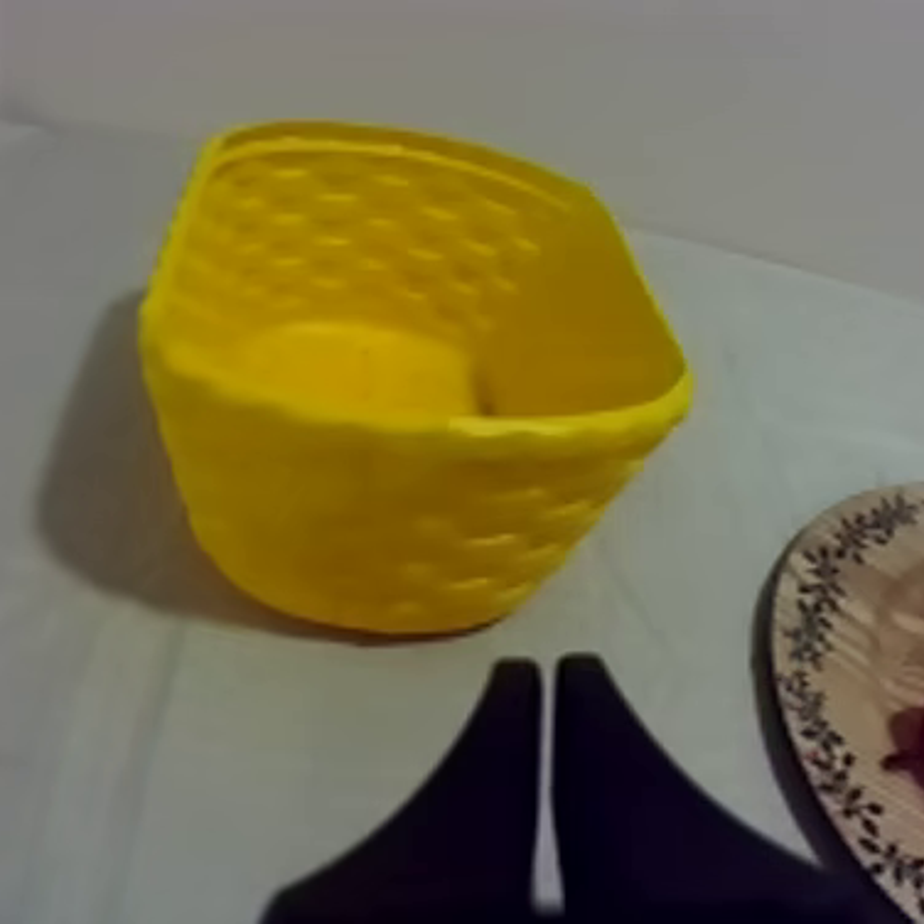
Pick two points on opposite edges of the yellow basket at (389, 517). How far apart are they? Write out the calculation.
True size ≈ 17.3 cm
Edge pixels: (140, 320), (655, 449)
Size in pixels = √((655 - 140)² + (449 - 320)²) = 531 px
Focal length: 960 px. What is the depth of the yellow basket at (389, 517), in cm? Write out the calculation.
Depth = focal length × true size / size in pixels = 960 × 17.3 / 531 = 31.3 cm
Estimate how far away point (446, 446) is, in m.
0.276
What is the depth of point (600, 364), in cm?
39.5
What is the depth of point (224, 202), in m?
0.401
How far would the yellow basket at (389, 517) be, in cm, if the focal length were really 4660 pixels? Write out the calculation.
Depth = focal length × true size / size in pixels = 4660 × 17.3 / 531 = 151.8 cm
